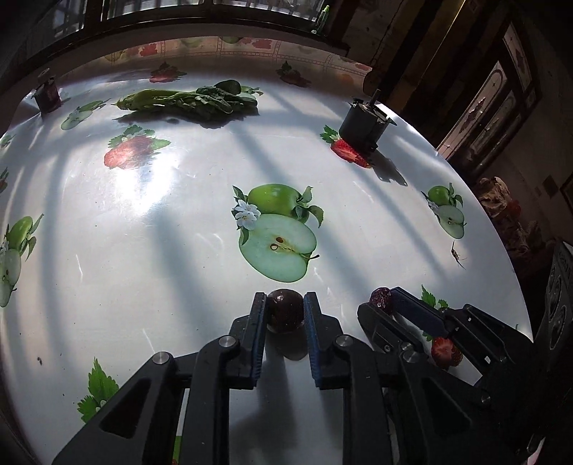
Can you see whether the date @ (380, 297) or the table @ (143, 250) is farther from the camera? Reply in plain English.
Between the table @ (143, 250) and the date @ (380, 297), the one that lies farther from the camera is the date.
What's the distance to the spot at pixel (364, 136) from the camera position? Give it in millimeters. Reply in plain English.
The camera is separated from the spot at pixel (364, 136) by 259 mm.
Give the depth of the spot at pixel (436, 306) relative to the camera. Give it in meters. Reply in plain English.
The spot at pixel (436, 306) appears at a camera distance of 0.171 m.
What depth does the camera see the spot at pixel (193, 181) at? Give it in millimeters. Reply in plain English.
The camera sees the spot at pixel (193, 181) at a depth of 169 mm.
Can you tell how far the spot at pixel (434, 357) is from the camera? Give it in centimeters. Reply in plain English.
The depth of the spot at pixel (434, 357) is 14.1 cm.
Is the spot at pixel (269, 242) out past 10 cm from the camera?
Yes.
